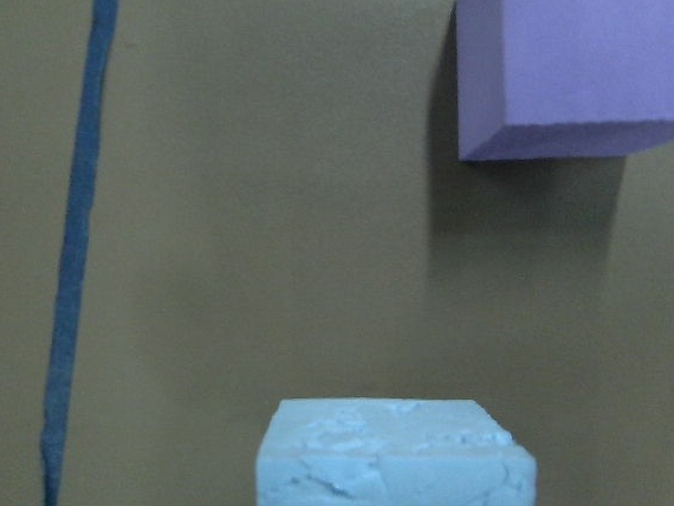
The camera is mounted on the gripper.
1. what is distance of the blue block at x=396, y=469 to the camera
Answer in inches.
4.4
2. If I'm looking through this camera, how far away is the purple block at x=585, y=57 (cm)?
14.0
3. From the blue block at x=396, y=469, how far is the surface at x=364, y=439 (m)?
0.013
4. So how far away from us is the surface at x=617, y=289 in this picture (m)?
0.200
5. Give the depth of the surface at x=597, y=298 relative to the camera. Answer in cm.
20.0
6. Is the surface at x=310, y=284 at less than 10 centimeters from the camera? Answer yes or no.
No.
